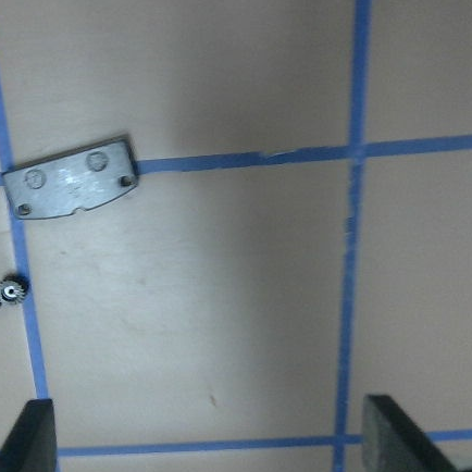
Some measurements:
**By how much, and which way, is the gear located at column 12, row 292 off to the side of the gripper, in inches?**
That's 5.1 inches to the left.

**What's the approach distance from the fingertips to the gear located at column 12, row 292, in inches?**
That'd be 8.5 inches.

